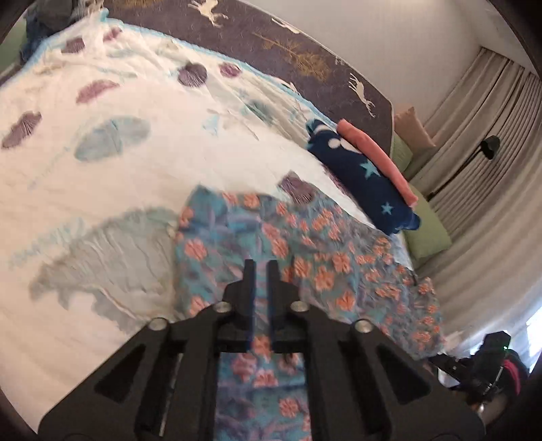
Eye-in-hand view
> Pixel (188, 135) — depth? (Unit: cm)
From the lens, pixel (188, 135) is about 24.7 cm away.
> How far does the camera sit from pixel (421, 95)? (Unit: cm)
Pixel (421, 95) sits 103.0 cm from the camera.
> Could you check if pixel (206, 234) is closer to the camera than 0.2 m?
yes
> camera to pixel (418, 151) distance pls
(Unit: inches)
Along the camera's viewing axis, pixel (418, 151) is 45.9 in out.
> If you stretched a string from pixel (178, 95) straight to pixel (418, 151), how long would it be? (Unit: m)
The straight-line distance between pixel (178, 95) and pixel (418, 151) is 1.576 m.
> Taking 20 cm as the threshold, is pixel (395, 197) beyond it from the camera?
yes
